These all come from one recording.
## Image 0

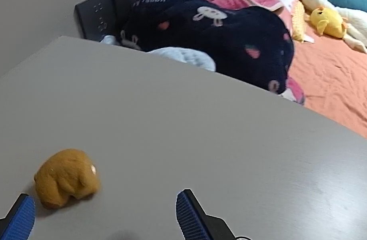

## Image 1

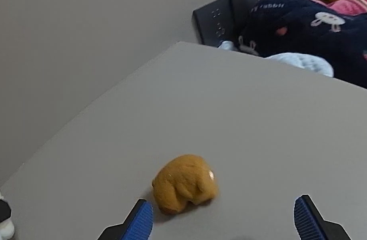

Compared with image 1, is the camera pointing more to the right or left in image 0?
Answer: Right
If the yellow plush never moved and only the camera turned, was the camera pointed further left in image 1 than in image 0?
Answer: Yes
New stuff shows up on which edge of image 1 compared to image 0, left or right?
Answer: Left
